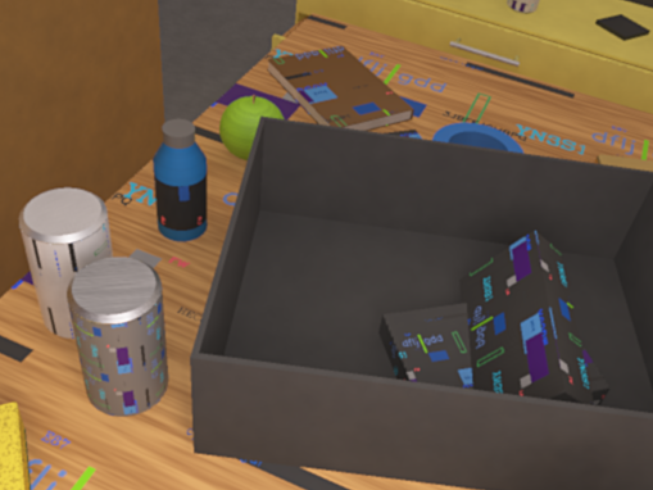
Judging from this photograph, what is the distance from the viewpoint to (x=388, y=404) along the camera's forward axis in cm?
50.4

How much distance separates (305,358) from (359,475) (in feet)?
0.388

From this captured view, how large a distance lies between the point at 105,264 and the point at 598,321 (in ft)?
1.548

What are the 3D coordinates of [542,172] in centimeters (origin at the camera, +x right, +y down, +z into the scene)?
(21.5, -7.2, 71.7)

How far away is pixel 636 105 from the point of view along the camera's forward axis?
57.17 inches

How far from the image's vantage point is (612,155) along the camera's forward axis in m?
0.919

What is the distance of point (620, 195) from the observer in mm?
727

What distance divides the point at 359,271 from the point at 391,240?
0.203 ft

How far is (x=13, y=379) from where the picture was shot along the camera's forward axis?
60.3 centimetres

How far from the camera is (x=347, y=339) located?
26.18 inches

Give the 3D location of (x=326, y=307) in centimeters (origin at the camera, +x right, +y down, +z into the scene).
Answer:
(0.0, 5.9, 69.1)

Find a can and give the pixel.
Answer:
[62, 248]

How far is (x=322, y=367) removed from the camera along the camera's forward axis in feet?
2.095

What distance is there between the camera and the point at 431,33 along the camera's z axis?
1547 mm

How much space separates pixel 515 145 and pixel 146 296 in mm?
543

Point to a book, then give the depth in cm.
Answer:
(339,90), 95.7 cm
